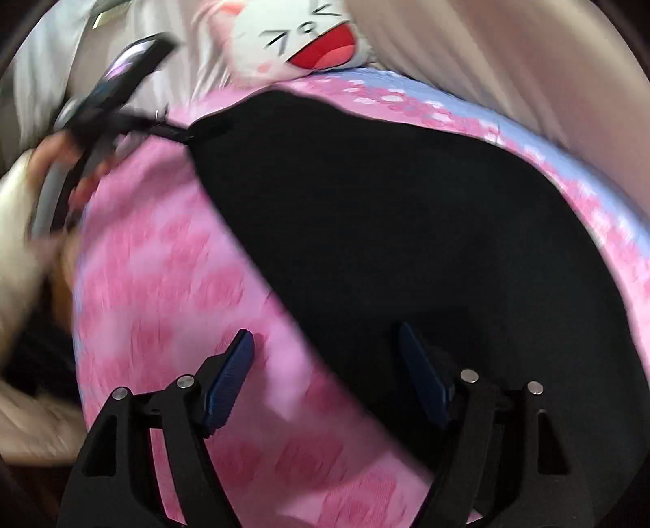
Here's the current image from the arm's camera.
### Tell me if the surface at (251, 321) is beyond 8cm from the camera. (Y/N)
Y.

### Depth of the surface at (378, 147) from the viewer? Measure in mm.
174mm.

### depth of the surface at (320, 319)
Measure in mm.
112mm.

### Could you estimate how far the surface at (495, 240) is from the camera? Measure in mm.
118mm.

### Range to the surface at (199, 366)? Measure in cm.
9.7cm.

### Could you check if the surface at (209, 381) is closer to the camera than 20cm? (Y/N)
Y.

